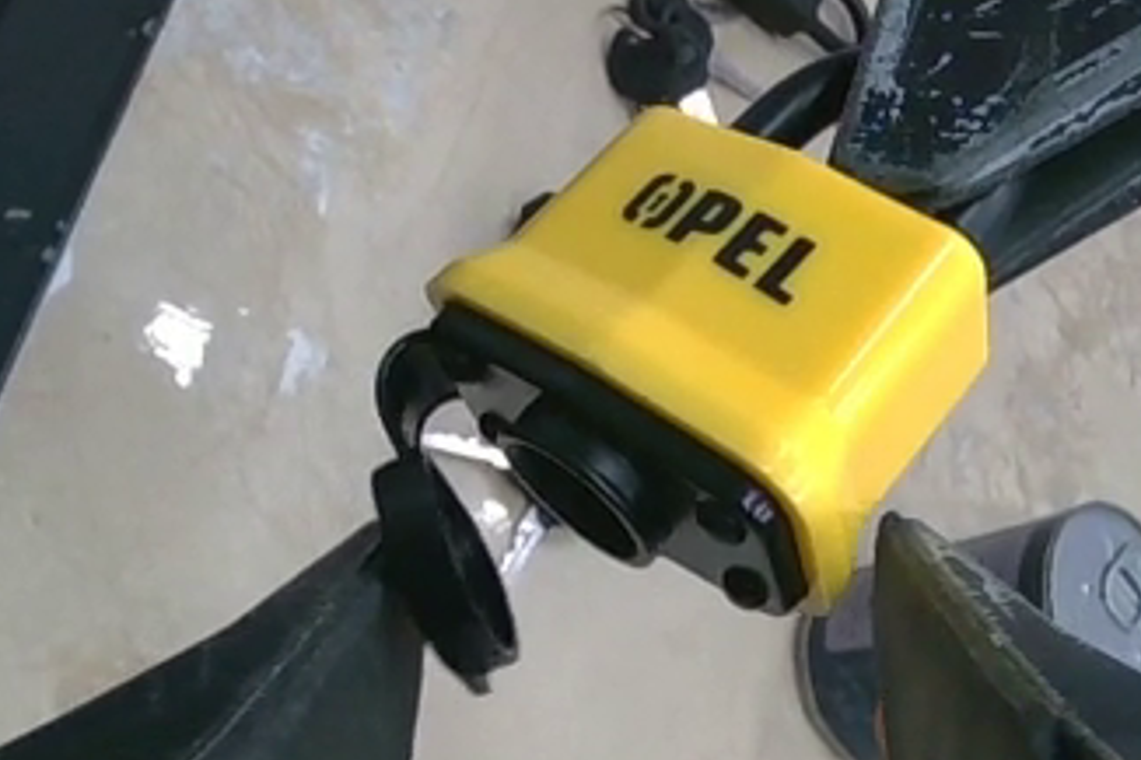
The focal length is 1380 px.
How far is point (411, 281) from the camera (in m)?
0.423
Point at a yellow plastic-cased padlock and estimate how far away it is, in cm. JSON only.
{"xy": [792, 316], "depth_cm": 12.5}
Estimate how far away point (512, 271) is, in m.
0.135
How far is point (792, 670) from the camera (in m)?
0.475
